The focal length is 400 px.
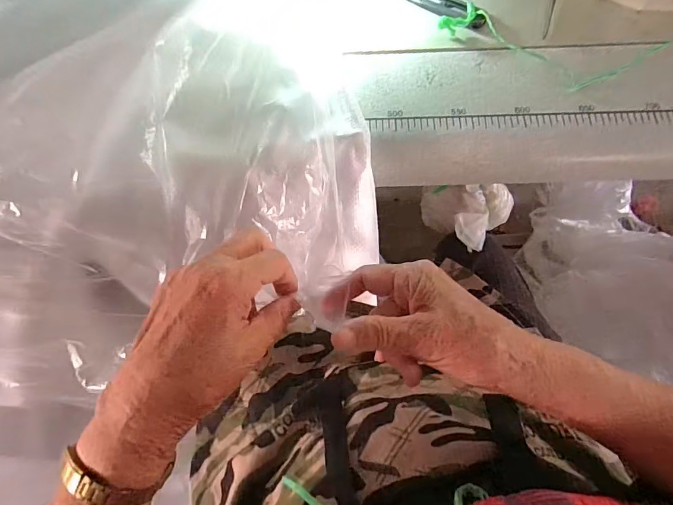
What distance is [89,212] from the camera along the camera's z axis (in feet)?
0.979

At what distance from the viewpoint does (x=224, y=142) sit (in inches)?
12.25

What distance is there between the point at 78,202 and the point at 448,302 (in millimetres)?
263

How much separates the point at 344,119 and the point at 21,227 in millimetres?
239

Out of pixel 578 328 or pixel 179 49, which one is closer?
pixel 179 49

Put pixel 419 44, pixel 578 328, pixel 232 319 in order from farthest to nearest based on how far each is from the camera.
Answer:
1. pixel 578 328
2. pixel 419 44
3. pixel 232 319

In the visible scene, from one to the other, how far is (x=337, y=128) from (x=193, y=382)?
0.198 meters

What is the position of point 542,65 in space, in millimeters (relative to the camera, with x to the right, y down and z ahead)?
(166, -151, 315)

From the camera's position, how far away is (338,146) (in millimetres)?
306

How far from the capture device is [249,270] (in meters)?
0.229

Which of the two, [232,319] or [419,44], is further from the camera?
[419,44]

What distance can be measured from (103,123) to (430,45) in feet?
0.845

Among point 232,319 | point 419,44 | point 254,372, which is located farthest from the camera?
point 254,372

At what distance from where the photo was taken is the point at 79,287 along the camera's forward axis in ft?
1.117

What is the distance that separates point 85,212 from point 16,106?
0.079 metres

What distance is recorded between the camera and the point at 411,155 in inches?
12.20

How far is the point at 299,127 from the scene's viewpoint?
0.307 meters

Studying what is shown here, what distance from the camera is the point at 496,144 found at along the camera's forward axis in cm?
30.5

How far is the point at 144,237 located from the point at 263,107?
0.456 ft

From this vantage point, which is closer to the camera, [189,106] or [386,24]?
[189,106]

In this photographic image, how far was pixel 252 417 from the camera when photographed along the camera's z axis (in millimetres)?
415

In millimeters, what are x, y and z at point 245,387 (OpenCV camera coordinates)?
(-95, 142, 433)

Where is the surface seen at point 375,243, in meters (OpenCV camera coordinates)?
(0.030, -0.007, 0.311)
